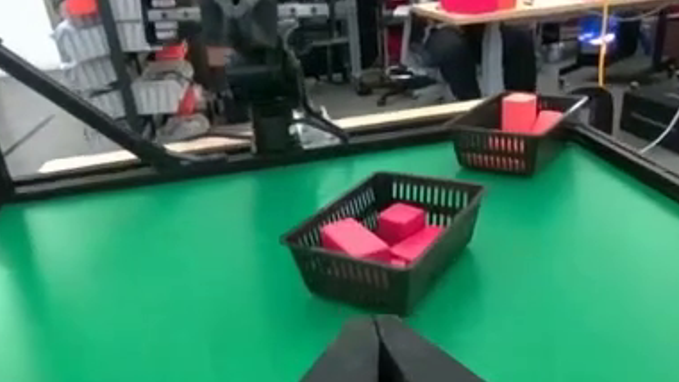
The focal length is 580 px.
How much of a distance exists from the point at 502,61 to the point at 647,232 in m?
2.765

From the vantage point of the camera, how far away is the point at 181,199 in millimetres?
679

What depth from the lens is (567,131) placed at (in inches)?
27.13

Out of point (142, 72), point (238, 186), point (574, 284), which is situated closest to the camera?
point (574, 284)

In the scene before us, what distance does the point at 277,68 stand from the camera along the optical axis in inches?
27.45

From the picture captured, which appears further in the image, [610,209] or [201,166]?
[201,166]

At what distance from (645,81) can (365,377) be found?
14.113ft

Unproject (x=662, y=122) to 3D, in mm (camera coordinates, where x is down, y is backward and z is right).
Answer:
(-342, -3008, 1628)

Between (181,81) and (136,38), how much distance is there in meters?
0.341

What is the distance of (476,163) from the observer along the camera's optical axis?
657 millimetres

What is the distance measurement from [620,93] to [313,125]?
127.86 inches

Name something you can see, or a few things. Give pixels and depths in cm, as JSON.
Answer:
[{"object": "table", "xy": [567, 4], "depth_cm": 250.2}]

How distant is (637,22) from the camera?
4094 mm

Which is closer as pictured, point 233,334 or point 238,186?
point 233,334

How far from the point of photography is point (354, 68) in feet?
15.517

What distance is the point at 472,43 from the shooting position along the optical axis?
300.5 cm

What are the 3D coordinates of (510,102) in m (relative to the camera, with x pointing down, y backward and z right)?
(-0.102, -0.691, 0.198)

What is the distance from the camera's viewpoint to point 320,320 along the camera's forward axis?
1.385 feet
